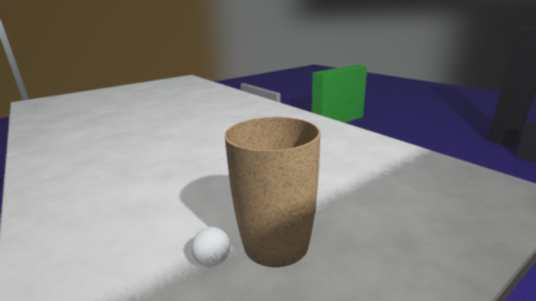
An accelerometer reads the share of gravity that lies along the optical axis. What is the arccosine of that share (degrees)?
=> 66
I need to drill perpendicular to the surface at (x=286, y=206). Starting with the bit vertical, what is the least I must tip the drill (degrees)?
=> 88
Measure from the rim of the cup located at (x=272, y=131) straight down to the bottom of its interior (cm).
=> 13.1
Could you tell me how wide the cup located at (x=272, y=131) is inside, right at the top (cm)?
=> 8.9
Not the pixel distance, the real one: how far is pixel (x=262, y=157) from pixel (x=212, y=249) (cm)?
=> 11.4
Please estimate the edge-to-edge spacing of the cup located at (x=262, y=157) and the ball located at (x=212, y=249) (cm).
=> 1.2
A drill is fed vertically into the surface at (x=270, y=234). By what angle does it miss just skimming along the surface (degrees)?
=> 5
